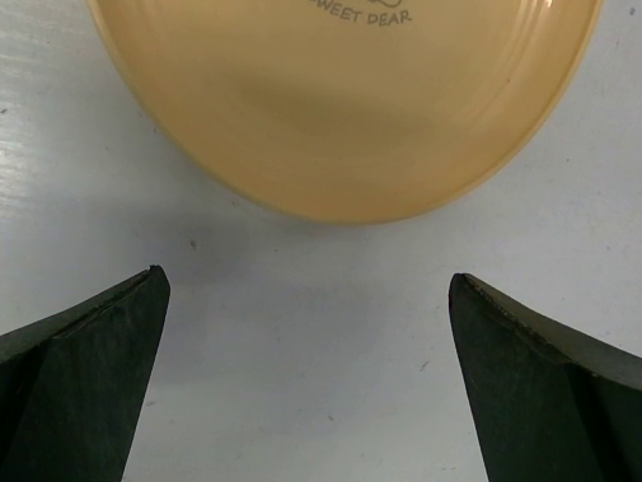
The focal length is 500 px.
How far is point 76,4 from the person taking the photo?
0.16m

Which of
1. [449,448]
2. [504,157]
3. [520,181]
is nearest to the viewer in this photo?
[504,157]

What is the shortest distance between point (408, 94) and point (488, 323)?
0.418ft

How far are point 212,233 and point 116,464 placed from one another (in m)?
0.10

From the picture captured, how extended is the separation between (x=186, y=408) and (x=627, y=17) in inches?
11.35

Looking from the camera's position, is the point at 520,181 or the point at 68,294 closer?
the point at 68,294

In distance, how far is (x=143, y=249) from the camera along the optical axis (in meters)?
0.20

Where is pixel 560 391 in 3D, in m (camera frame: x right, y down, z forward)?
(0.038, 0.024, 0.079)

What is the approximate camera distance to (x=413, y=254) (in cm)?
24.7

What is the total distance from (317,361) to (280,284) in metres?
0.05

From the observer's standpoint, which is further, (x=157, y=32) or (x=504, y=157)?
(x=504, y=157)

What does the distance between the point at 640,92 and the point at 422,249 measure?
0.15 meters

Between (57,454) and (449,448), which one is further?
(449,448)

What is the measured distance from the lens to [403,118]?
21.2cm

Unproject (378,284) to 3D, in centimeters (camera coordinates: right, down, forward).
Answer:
(2.8, 2.1, 24.6)

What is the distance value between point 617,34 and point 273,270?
0.685ft

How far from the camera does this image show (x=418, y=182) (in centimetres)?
21.3

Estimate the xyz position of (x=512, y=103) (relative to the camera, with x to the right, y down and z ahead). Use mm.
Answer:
(85, -61, 216)

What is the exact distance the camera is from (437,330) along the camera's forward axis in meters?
0.27

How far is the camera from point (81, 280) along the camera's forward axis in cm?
19.1

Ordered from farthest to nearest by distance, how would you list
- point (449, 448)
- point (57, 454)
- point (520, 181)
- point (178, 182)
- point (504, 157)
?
point (449, 448) → point (520, 181) → point (504, 157) → point (178, 182) → point (57, 454)

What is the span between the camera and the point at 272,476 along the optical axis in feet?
0.88

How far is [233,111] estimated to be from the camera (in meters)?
0.19
